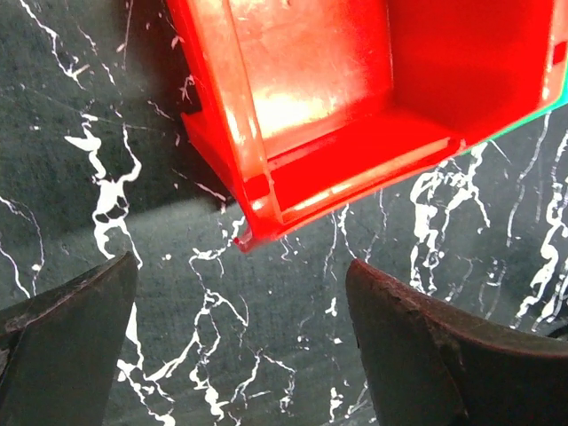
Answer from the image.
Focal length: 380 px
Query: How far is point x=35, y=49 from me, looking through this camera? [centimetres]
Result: 13.3 cm.
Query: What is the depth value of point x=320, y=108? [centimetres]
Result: 19.1 cm.
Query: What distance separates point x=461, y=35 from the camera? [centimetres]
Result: 16.9 cm.
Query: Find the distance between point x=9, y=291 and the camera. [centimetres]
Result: 16.5 cm.
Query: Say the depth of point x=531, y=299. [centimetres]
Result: 38.1 cm.
